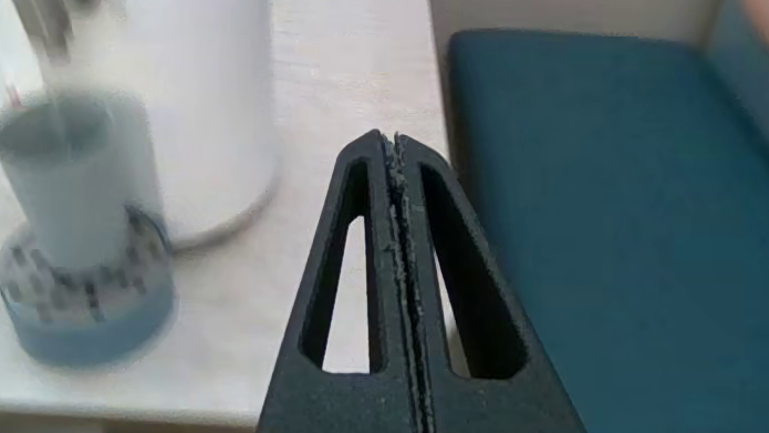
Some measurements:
the cup at pixel <56, 133> longest visible dimension (millimetres) = 122
object width the cup at pixel <56, 133> (millimetres) = 68
the cup at pixel <56, 133> depth from viewpoint (millimetres) = 470
